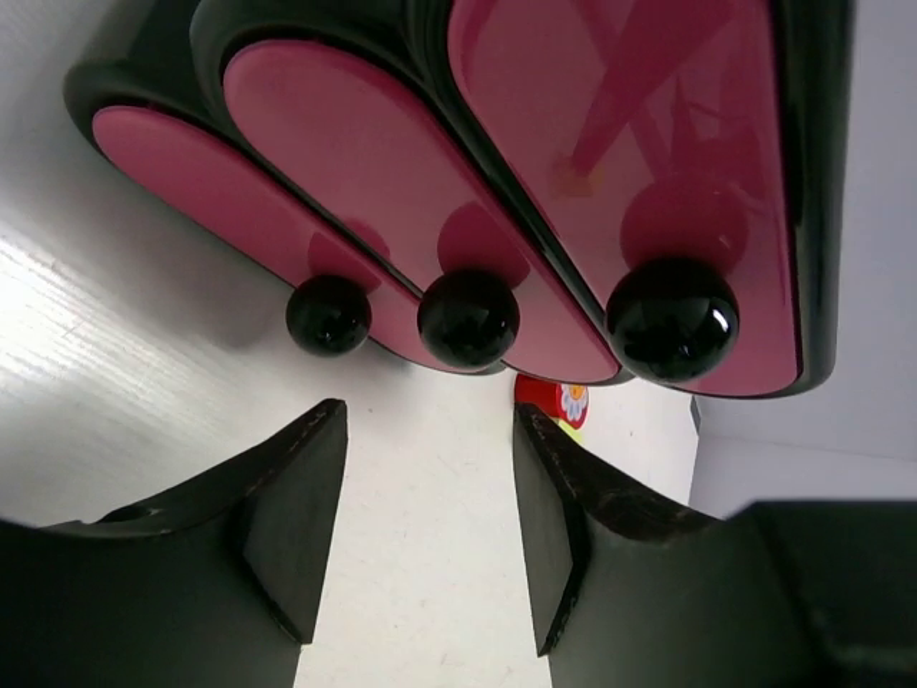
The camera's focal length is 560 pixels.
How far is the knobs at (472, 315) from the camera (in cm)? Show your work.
Physical span ≈ 3.0 cm
Opposite edges: (434, 354), (505, 283)
Span in the image = sqrt((505 - 434)^2 + (354 - 283)^2) = 100 px
Distance from the camera = focal length * physical span / span in the image = 560 * 3.0 / 100 = 16.8 cm
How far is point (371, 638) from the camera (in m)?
0.28
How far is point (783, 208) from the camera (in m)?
0.11
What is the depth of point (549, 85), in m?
0.10
